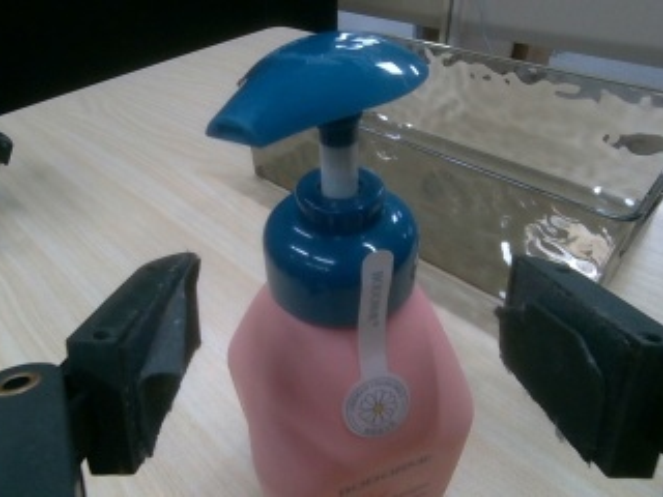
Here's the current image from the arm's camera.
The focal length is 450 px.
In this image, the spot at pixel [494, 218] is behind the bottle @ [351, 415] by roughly 11.7 cm.
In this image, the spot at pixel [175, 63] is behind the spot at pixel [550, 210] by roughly 38.8 cm.
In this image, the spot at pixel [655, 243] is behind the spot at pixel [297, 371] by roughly 18.3 cm.
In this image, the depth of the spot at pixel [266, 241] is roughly 10.7 cm.
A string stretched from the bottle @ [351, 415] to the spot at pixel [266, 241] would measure 4.8 cm.
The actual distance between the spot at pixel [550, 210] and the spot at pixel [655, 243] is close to 14.1 cm.
